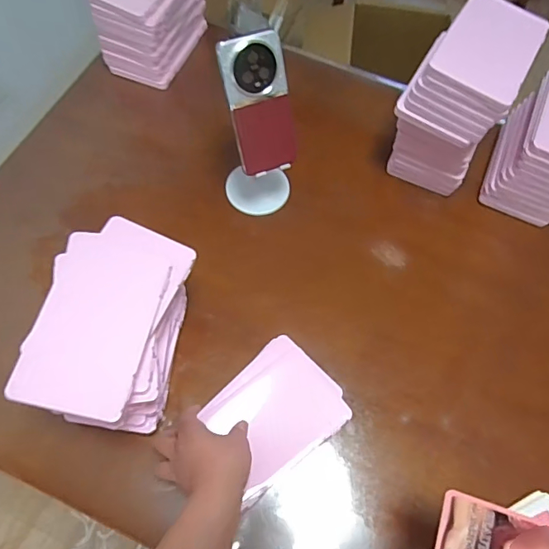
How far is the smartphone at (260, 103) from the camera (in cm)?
59.3
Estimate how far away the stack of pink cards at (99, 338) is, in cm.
55.0
